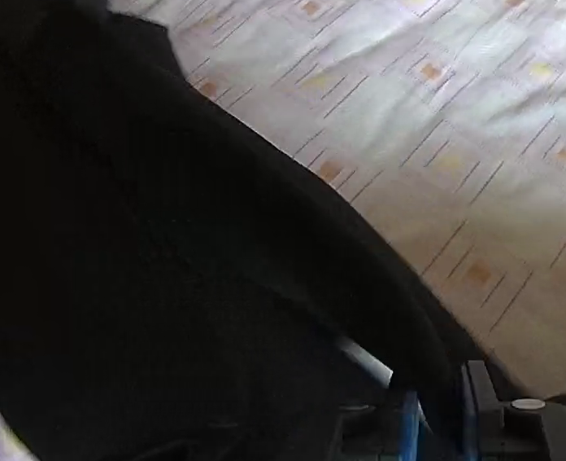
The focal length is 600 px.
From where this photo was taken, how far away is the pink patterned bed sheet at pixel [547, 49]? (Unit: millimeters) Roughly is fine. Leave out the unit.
329

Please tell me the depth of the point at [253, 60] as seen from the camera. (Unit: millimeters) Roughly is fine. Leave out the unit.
351

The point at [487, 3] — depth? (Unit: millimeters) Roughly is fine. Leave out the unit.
351

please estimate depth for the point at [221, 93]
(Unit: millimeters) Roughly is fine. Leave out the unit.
343

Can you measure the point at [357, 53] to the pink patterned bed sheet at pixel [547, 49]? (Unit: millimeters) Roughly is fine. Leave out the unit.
115

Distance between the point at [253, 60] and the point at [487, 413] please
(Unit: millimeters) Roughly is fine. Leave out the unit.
289

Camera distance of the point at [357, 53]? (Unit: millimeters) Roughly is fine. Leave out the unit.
343

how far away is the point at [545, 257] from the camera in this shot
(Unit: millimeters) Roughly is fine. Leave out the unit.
270

